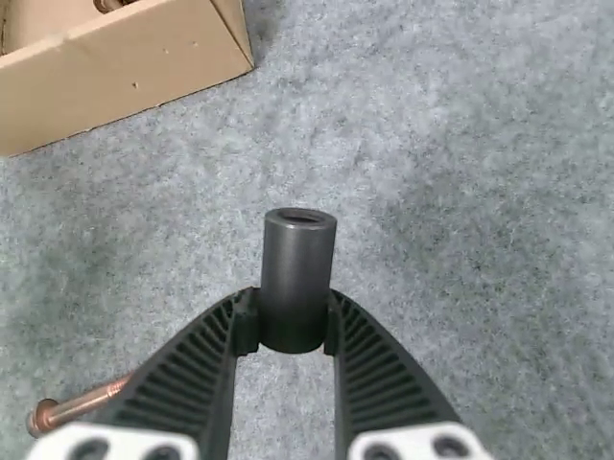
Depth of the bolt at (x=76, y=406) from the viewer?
The bolt at (x=76, y=406) is at a depth of 22.4 cm.

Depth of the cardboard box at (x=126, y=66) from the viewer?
The cardboard box at (x=126, y=66) is at a depth of 24.0 cm.

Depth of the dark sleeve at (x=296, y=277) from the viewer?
The dark sleeve at (x=296, y=277) is at a depth of 11.8 cm.

